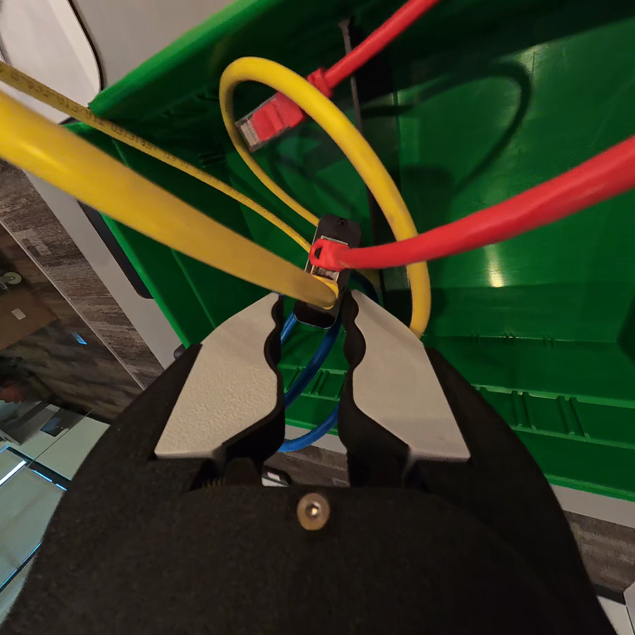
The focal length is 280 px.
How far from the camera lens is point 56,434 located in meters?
4.011

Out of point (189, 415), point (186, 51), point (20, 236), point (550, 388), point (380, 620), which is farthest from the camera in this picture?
point (20, 236)

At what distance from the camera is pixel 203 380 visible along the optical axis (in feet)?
0.261

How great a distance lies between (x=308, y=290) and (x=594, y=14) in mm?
174

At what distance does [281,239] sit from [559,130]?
185 mm

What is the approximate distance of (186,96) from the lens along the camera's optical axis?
12.4cm

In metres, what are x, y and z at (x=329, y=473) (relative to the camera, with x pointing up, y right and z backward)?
(-1.218, 0.096, -2.211)

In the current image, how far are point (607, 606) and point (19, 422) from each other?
6.439 meters

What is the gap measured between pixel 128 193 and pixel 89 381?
4.251 metres

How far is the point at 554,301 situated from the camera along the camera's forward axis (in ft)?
0.617

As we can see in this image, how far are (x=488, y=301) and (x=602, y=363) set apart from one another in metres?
0.074

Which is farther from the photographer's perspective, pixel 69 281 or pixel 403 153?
pixel 69 281

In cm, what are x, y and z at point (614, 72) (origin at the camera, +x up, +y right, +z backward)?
(10.9, 13.2, -12.4)

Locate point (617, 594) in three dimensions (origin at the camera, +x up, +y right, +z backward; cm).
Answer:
(-159.2, 172.6, -163.3)

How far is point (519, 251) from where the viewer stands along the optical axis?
0.586ft

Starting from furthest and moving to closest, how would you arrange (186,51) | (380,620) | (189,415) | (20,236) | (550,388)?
(20,236) > (550,388) > (186,51) > (189,415) > (380,620)

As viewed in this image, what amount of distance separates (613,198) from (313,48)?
168 mm

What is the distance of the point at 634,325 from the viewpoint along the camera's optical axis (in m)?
0.173

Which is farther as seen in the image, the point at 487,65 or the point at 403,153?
the point at 403,153

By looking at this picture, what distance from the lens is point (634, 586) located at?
60.14 inches

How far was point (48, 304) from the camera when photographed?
2375 millimetres

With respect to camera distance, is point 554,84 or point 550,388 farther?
point 550,388

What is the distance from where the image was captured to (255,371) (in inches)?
3.27
